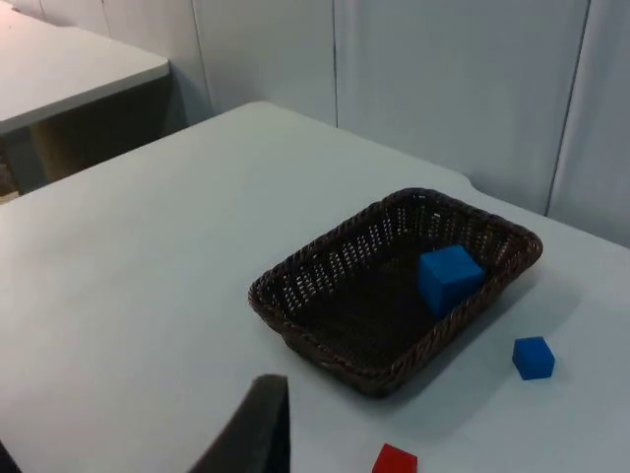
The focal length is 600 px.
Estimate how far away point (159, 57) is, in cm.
139.6
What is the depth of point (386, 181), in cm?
91.4
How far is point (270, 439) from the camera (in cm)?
9.0
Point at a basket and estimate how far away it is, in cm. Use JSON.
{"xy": [342, 300], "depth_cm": 67.7}
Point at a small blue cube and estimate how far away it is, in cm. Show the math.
Location: (449, 275)
Endpoints: (421, 295), (470, 256)
Size in the image = √((470 - 421)² + (295 - 256)²) = 63 px
Physical size ≈ 6.7 cm
Distance = focal length × physical size / size in the image = 600 × 6.7 / 63 = 63.8 cm
